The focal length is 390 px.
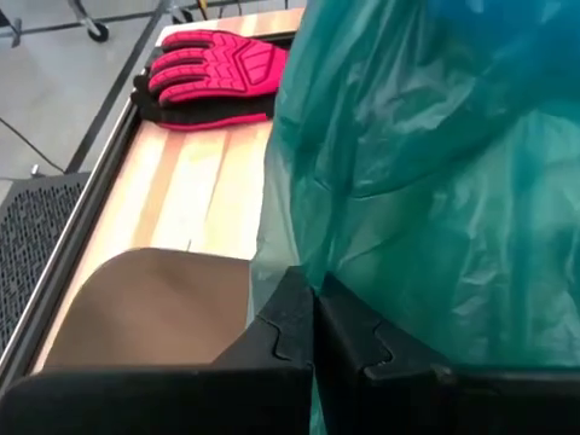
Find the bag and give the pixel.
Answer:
(469,207)

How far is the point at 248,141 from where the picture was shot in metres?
0.51

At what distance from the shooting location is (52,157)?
1799 millimetres

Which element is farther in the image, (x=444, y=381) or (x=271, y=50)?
(x=271, y=50)

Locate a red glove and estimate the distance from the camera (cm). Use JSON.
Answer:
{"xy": [212, 70], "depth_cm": 51.4}

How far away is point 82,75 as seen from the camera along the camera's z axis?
220.6cm

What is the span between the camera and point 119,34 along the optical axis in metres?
2.42

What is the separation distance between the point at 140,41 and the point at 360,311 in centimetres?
265.1

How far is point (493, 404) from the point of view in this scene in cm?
3.6

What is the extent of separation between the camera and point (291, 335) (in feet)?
0.22

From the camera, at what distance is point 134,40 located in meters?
2.35

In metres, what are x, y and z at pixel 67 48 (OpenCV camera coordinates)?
(-1.418, -1.071, 2.432)

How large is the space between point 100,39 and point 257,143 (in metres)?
2.42

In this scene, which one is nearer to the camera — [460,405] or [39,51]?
[460,405]

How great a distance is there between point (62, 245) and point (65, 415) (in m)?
0.46

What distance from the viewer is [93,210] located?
0.47 metres

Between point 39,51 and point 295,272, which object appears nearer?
point 295,272

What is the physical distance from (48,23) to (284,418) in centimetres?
338.5

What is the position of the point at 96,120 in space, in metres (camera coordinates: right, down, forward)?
(-0.969, -0.486, 1.919)
